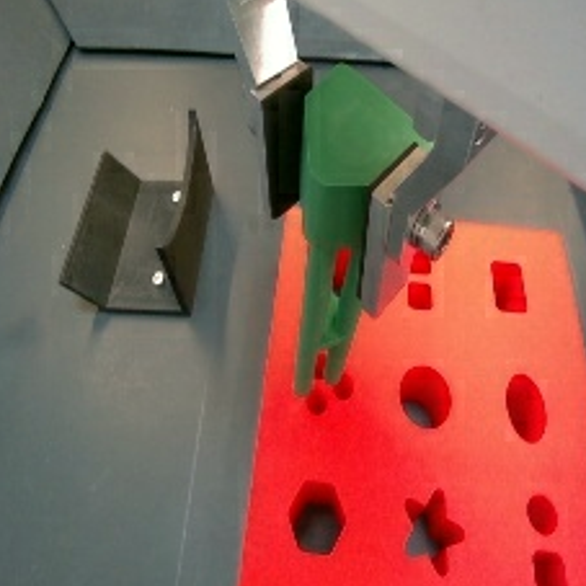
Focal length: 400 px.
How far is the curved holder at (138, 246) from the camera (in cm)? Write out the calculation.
Physical span ≈ 10.8 cm
Edge pixels: (90, 200), (204, 220)
Apparent span = √((204 - 90)² + (220 - 200)²) = 116 px
Distance from the camera = focal length × physical span / apparent span = 400 × 10.8 / 116 = 37.2 cm
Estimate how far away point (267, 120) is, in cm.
13.9
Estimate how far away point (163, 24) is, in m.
0.505
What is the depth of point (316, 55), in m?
0.500
